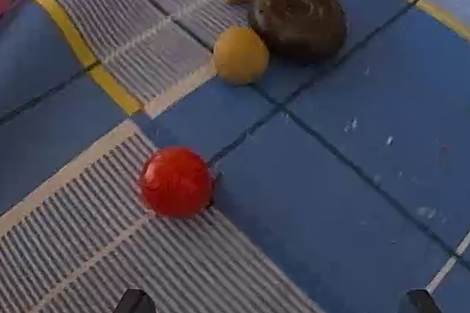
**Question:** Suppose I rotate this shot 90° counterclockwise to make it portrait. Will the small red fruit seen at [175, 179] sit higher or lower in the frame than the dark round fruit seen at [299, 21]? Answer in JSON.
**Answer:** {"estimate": "lower"}

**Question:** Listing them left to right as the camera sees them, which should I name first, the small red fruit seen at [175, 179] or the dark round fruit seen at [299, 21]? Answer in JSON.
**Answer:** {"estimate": "the small red fruit"}

